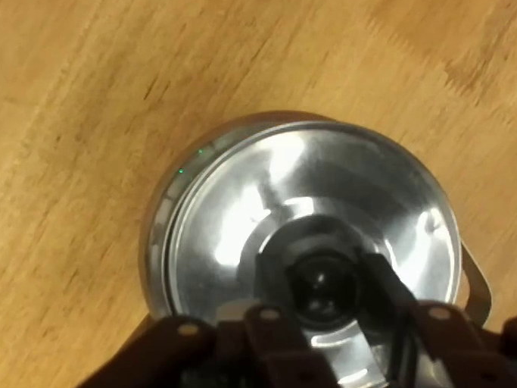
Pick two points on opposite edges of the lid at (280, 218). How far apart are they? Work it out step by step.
Physical size ≈ 9.2 cm
Edges: (168, 228), (449, 205)
Size in the image = sqrt((449 - 168)^2 + (228 - 205)^2) = 282 px
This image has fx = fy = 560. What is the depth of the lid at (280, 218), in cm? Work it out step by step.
Distance from the camera = focal length * physical size / size in the image = 560 * 9.2 / 282 = 18.3 cm
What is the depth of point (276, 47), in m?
0.259
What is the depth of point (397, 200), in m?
0.177
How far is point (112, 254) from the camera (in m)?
0.263
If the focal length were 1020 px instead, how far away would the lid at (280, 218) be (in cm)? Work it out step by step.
Distance from the camera = focal length * physical size / size in the image = 1020 * 9.2 / 282 = 33.3 cm
